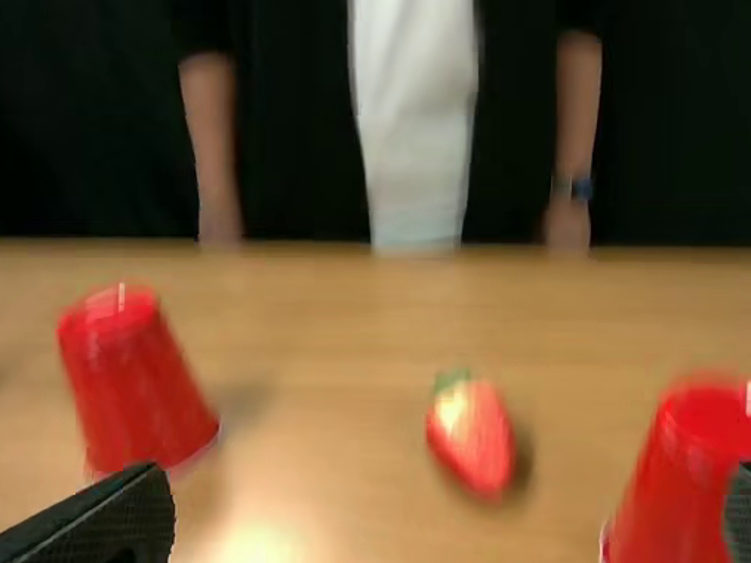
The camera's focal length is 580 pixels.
Measured along its longest side, the cup at [144, 411] is about 5.0 inches.
